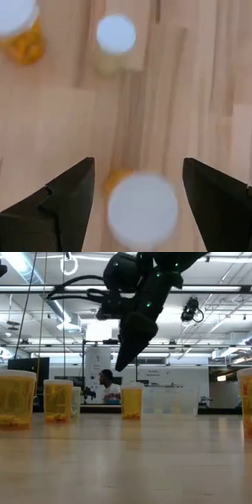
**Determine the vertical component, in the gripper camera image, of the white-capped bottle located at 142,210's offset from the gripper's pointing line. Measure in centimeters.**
Down by 4.2 centimeters

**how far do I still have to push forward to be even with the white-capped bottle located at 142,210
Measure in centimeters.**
Approximately 1.8 centimeters

